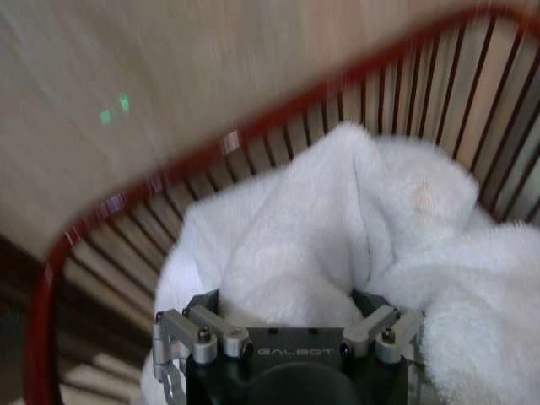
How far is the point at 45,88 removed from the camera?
0.19 metres

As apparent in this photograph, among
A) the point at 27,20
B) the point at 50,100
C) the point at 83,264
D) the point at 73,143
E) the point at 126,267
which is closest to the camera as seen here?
the point at 27,20

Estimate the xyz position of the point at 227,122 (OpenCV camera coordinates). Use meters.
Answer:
(-0.041, -0.056, 0.242)

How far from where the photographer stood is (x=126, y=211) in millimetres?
240

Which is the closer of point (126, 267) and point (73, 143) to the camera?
point (73, 143)

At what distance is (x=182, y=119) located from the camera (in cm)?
22.9

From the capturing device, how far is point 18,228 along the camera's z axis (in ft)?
0.78

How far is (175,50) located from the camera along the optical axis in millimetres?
200

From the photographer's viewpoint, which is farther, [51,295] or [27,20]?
[51,295]

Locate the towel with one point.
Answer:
(337, 245)

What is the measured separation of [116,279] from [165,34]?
0.19m

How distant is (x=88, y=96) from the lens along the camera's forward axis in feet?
0.65

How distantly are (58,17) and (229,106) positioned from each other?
4.71 inches

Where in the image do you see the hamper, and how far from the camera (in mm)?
[169, 169], 236 mm

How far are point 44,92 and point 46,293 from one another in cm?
11.1

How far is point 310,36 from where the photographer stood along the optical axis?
22.1cm

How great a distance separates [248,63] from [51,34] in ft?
0.43

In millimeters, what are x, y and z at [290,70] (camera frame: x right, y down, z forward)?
(15, -87, 232)

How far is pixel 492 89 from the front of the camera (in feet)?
0.80
